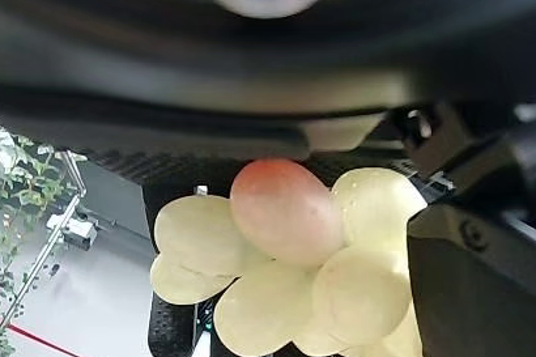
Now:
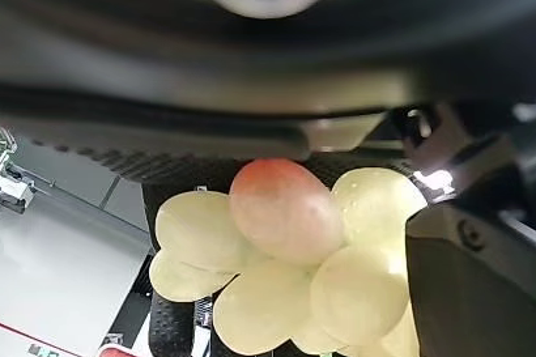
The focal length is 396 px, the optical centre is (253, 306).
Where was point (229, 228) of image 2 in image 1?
moved
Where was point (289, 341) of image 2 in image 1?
on the gripper
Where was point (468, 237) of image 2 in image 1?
on the gripper
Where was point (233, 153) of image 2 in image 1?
on the gripper
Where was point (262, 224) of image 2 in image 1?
moved
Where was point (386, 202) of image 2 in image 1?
moved
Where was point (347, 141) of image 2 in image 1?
on the gripper
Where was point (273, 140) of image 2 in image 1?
on the gripper
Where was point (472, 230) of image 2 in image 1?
on the gripper
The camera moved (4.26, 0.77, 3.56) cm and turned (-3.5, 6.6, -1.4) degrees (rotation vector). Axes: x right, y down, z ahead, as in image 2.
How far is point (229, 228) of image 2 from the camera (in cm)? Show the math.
Match in image 1: it moved, so can't triangulate
Depth by eye ≈ 8.8 cm
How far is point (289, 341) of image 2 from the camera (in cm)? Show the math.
Match in image 1: it moves with the camera, so can't triangulate
Depth by eye ≈ 12.1 cm
